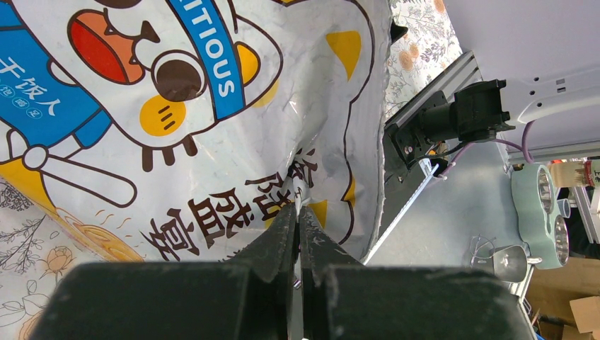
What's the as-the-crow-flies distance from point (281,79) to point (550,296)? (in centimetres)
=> 313.8 cm
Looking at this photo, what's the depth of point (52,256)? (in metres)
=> 0.245 m
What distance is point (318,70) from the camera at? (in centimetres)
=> 13.9 cm
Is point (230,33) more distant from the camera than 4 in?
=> Yep
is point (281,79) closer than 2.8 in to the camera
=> Nope
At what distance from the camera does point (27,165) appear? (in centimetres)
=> 14.6 cm
